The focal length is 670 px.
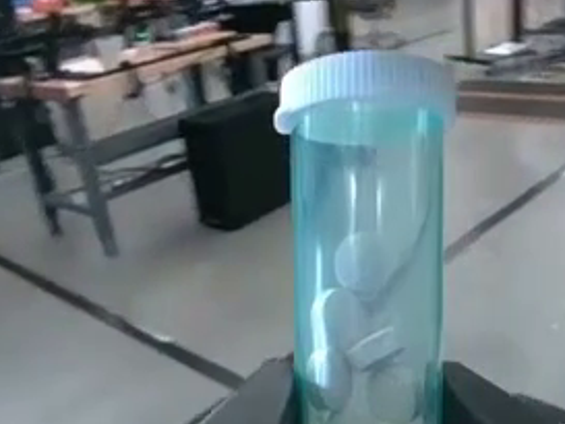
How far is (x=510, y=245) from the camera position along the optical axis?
2.75 m

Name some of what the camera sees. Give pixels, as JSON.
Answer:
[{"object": "clear teal vial", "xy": [367, 294]}]

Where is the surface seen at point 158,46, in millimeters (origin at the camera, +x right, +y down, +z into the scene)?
(-618, -823, 3498)

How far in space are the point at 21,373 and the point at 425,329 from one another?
2554 millimetres

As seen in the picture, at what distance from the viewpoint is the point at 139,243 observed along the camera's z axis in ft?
11.08

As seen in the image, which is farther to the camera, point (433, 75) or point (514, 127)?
point (514, 127)

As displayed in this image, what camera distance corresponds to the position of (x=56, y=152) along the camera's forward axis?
3.76 metres

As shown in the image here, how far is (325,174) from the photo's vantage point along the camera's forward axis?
96 millimetres

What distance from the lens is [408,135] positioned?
0.312ft

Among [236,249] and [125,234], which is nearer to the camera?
[236,249]

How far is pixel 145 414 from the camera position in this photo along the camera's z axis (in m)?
2.06

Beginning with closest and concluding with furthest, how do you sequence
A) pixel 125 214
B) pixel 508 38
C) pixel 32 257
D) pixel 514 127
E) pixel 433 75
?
pixel 433 75
pixel 32 257
pixel 125 214
pixel 514 127
pixel 508 38

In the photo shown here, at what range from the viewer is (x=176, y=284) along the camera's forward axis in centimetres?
288.7

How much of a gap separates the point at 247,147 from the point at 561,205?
151.2cm

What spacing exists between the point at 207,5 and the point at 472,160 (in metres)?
1.81

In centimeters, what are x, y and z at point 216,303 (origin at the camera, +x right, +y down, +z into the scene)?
(-26.1, 36.6, 266.9)

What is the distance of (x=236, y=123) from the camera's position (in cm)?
327.6

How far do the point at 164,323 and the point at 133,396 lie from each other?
0.46 m
